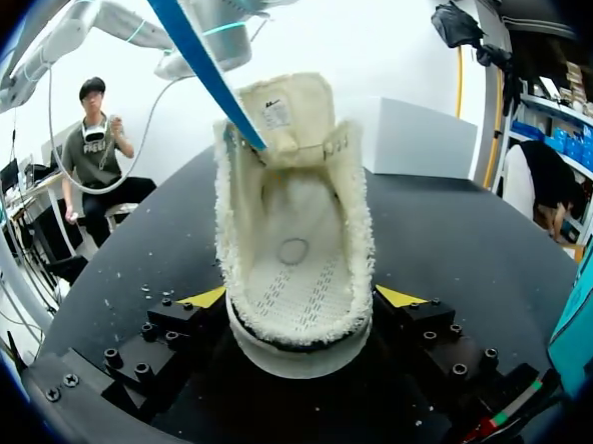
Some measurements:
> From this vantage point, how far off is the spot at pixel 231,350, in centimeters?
9.3 centimeters.
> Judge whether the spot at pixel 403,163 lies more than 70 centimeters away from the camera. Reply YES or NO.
NO.
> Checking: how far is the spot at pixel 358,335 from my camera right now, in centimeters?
7.2 centimeters.
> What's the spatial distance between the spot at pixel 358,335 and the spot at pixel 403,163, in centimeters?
37.2 centimeters.
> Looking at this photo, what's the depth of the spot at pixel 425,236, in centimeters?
18.8 centimeters.
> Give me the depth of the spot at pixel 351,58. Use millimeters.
1165 millimeters.
